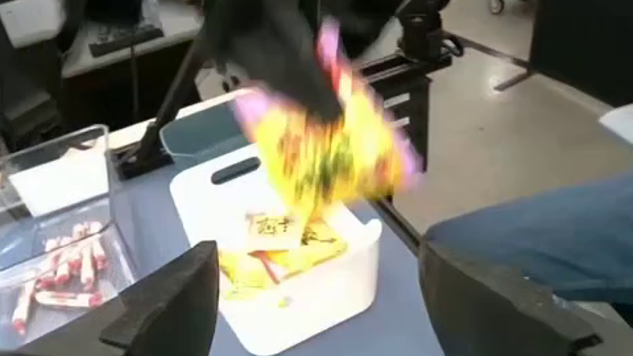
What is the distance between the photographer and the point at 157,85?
0.913m

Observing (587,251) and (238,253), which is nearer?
(238,253)

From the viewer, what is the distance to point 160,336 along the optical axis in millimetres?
66

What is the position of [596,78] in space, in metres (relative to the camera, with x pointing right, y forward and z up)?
(1.254, 2.034, 0.446)

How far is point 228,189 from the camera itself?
1.489 feet

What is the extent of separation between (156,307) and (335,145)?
0.129 meters

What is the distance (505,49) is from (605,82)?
800mm

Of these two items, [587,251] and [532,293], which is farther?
[587,251]

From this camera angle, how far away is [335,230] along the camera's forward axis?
1.348 feet

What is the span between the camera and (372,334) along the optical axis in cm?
34.3

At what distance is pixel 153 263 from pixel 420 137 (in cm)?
49.2

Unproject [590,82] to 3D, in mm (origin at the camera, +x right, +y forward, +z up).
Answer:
(1248, 2071, 436)

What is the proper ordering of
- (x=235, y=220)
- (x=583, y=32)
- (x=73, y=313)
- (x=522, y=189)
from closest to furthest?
(x=73, y=313), (x=235, y=220), (x=522, y=189), (x=583, y=32)

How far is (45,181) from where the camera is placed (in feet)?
1.666

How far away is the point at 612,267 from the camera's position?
0.625 m

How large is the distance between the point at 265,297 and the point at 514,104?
7.114 ft

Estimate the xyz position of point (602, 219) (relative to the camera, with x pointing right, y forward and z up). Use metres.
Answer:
(0.399, 0.628, -0.059)

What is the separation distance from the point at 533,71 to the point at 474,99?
15.78 inches

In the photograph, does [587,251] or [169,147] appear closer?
[169,147]

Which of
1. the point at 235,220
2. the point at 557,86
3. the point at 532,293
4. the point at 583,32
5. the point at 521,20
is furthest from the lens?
the point at 521,20

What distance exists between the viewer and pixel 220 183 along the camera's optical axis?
1.475 feet

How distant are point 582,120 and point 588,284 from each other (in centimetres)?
159.7

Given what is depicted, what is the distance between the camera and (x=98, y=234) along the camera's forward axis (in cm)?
33.8
